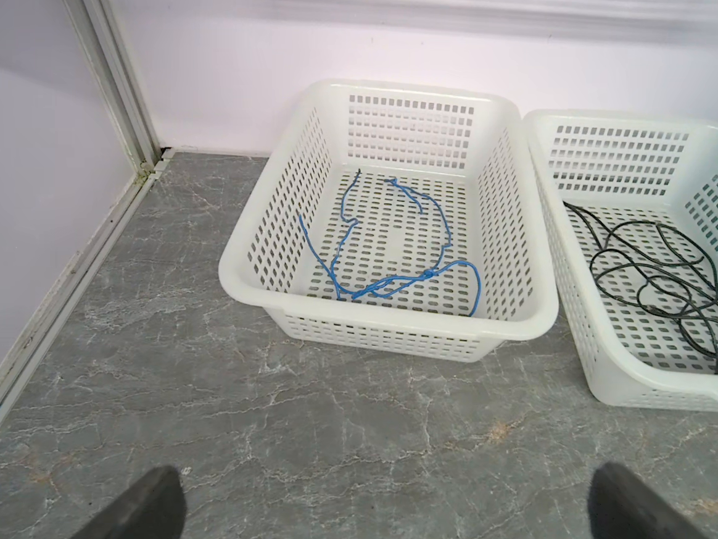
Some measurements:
The camera sees the spot at pixel x=408, y=117 at a depth of 54 cm.
The spot at pixel x=626, y=426 has a depth from the camera of 36 cm.
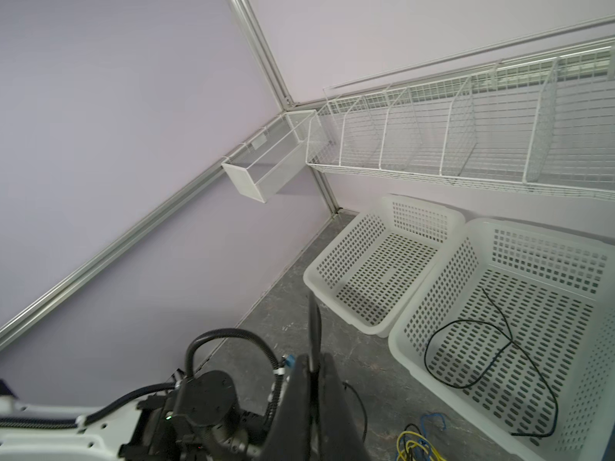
The camera sees the spot at pixel x=66, y=440 at a depth of 32 cm.
The spot at pixel x=606, y=439 has a depth from the camera of 29 cm.
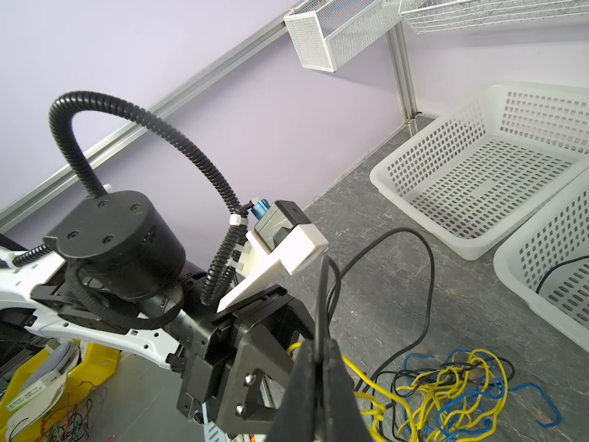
The camera sees the spot at pixel x=431, y=224 at a depth of 36 cm.
The spot at pixel x=43, y=355 has a depth from the camera of 75 cm.
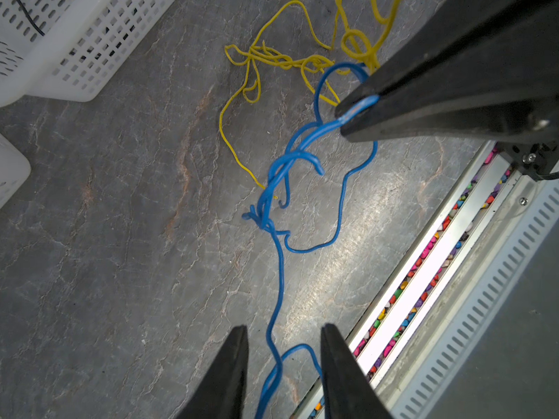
The camera sees the spot at pixel x=89, y=387 at a depth of 28 cm.
The spot at pixel x=469, y=213 has a depth from the camera of 30 cm.
